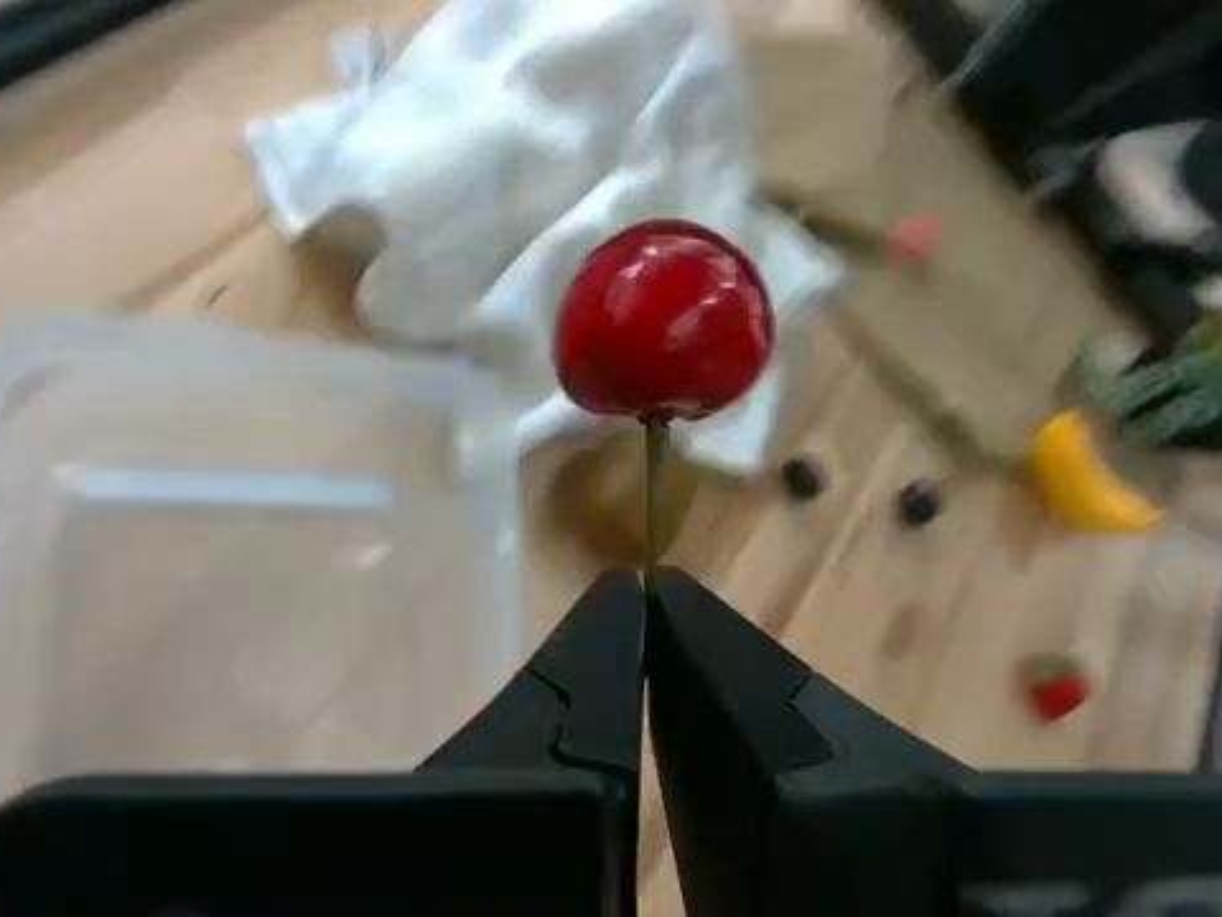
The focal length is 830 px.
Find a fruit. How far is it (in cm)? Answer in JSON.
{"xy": [1093, 500], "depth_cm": 53.7}
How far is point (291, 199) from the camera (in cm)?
36.4
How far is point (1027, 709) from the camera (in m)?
0.497
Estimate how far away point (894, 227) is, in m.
0.554
